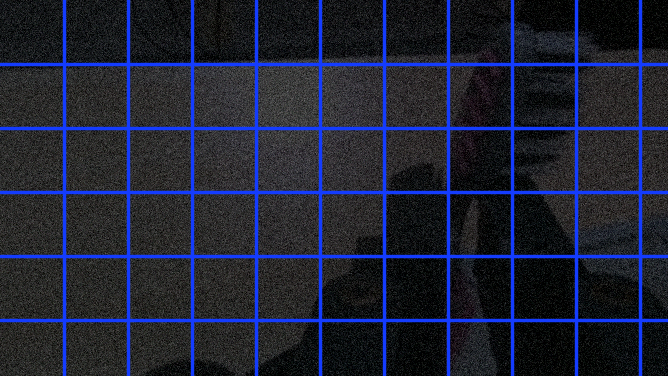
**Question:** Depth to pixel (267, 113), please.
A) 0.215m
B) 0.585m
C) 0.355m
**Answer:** C

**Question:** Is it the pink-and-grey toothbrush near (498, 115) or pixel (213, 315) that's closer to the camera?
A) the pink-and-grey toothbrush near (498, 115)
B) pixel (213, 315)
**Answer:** A

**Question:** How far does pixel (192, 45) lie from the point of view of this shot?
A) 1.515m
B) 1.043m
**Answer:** A

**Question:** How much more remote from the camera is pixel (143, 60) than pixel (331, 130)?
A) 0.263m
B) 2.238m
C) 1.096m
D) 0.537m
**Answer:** C

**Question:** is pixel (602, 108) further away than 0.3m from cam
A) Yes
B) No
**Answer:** A

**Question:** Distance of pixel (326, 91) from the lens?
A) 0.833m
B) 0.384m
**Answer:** B

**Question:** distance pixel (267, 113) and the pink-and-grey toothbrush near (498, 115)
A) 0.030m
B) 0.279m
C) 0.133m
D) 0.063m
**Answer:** B

